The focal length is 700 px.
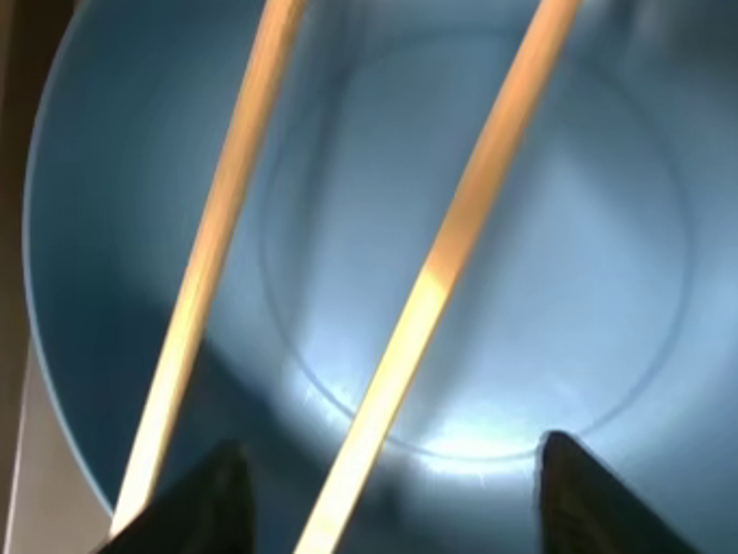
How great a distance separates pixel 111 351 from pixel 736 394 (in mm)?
158

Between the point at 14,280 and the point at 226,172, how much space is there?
0.129 meters

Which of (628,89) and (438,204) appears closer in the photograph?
(628,89)

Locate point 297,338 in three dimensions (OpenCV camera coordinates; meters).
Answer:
(-0.021, 0.018, 0.209)

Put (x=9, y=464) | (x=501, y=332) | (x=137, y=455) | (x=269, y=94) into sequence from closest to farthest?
(x=269, y=94), (x=137, y=455), (x=501, y=332), (x=9, y=464)

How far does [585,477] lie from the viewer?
0.080 metres

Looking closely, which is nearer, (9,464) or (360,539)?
(360,539)

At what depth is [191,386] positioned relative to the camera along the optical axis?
0.204 m

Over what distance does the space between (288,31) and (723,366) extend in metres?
0.127

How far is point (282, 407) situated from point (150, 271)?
55 millimetres

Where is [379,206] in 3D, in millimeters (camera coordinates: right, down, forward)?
(3, -20, 196)

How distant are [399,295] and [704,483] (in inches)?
3.48

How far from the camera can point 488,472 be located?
195 mm

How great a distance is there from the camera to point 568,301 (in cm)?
18.3

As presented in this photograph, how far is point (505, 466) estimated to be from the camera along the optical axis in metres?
0.194

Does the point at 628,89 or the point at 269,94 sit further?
the point at 628,89

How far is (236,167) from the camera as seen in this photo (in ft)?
0.484

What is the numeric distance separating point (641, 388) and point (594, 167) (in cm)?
5.7

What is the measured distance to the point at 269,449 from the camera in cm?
20.7

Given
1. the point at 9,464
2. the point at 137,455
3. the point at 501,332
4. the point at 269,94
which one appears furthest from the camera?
the point at 9,464

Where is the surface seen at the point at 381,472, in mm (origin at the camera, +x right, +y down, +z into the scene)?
(4, 56, 205)

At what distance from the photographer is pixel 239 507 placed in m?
0.088

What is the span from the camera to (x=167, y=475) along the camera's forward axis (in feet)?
0.622
